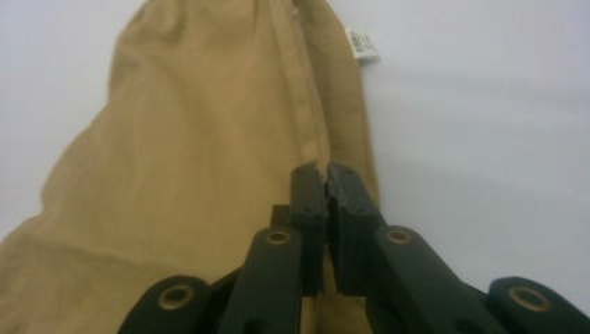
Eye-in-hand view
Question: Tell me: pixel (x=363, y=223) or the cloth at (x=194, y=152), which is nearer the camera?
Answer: pixel (x=363, y=223)

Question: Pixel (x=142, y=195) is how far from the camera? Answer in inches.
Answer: 7.1

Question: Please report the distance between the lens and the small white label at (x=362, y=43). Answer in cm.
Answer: 19.4

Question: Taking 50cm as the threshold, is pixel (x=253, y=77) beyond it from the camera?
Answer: No

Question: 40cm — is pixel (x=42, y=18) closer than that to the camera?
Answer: Yes

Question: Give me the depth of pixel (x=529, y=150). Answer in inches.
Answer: 6.2

